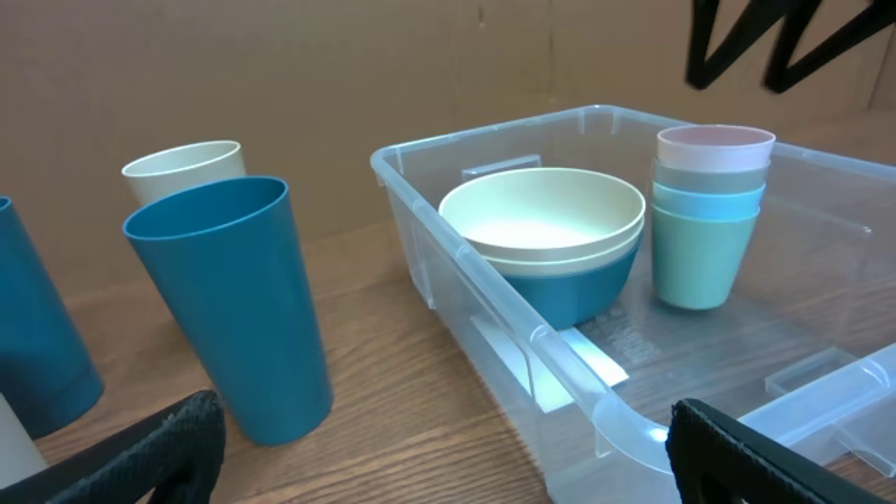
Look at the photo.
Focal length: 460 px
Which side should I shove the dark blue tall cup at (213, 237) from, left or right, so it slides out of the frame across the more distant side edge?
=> left
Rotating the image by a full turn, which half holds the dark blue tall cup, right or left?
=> left
